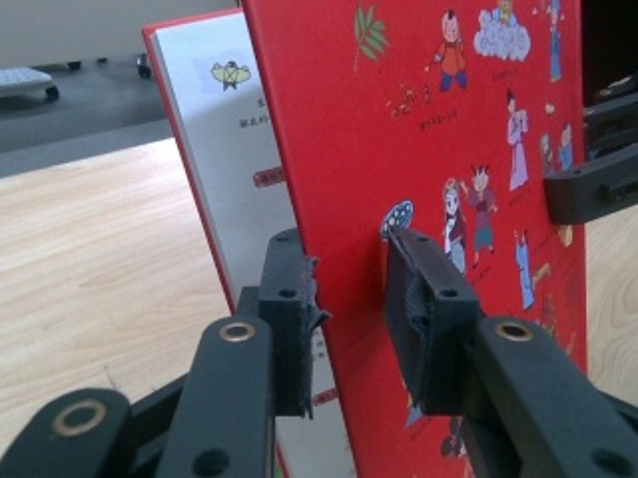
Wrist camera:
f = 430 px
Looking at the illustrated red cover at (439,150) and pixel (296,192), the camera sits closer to pixel (296,192).
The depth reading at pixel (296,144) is 8 centimetres.
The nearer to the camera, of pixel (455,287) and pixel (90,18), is pixel (455,287).
